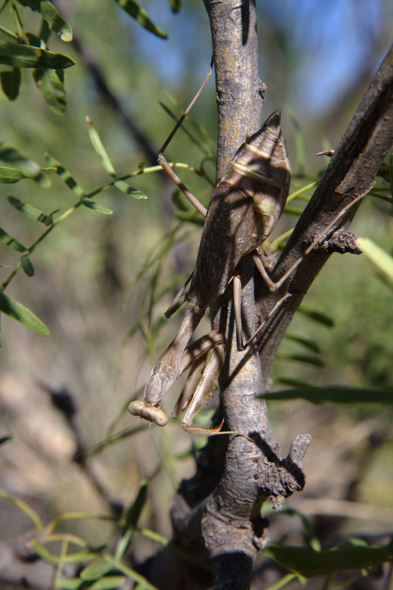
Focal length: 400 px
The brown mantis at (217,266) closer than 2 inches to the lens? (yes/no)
No.
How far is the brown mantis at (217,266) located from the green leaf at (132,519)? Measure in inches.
2.2 inches.
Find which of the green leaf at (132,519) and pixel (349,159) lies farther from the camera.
The green leaf at (132,519).
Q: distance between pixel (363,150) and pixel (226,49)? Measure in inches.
0.9 inches.
